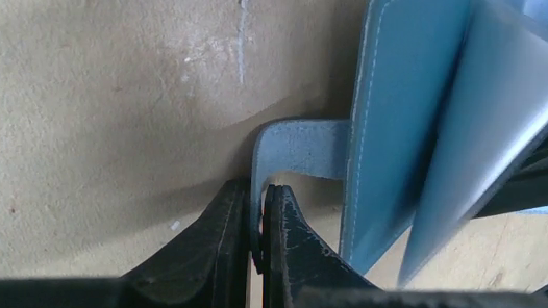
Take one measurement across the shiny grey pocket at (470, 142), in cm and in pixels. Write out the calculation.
True span ≈ 8.0 cm
Edges: (410, 237), (545, 27)
Span in pixels = √((545 − 410)² + (237 − 27)²) = 250 px
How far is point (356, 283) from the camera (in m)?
0.074
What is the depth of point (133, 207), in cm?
13.6
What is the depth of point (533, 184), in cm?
13.1
